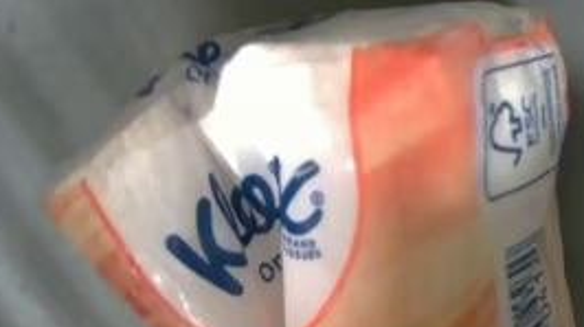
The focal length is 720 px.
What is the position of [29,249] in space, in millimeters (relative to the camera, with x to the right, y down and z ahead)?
(-38, 13, 111)

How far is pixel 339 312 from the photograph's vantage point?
0.06m

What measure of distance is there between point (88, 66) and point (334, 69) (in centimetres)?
4.9

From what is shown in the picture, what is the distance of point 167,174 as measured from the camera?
73 mm

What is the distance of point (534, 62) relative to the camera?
0.231 feet

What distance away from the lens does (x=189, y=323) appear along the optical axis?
0.244 feet

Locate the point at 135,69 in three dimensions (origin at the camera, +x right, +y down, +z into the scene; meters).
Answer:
(-0.020, -0.012, 0.098)

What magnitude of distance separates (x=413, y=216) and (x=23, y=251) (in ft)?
0.23

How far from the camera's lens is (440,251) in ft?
0.20

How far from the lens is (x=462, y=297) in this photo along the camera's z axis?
2.49 inches

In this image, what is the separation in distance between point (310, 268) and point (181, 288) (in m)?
0.02

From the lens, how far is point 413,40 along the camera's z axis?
6.2 centimetres

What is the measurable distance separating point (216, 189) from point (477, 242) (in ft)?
0.08

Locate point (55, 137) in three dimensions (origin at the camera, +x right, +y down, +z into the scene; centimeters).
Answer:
(-3.2, -0.3, 10.4)

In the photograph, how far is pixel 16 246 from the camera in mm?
111

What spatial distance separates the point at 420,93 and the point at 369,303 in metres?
0.02

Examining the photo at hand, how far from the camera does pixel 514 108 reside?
67 mm
